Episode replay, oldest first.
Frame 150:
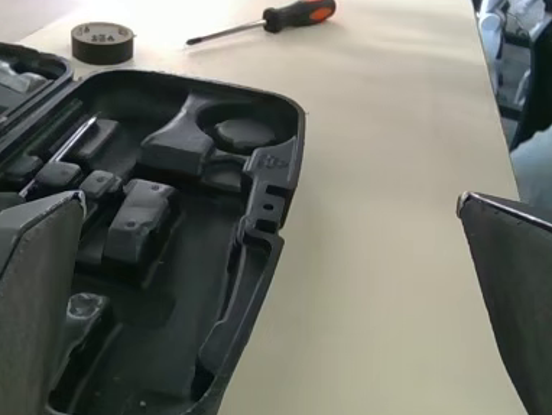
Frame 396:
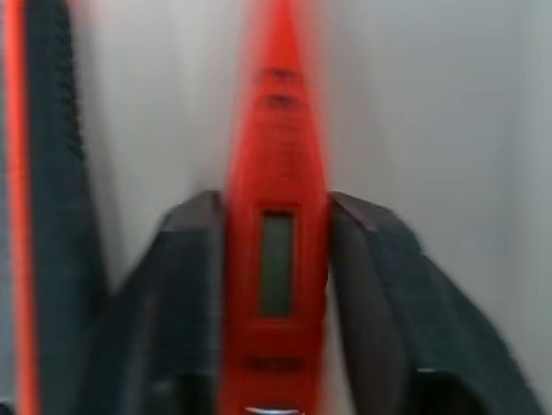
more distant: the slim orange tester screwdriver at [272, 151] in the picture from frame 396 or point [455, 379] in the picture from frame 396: The slim orange tester screwdriver at [272, 151] in the picture from frame 396
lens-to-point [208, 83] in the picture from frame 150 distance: 35.3 cm
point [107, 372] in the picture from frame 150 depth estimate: 19.4 cm
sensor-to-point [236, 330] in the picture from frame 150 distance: 19.8 cm
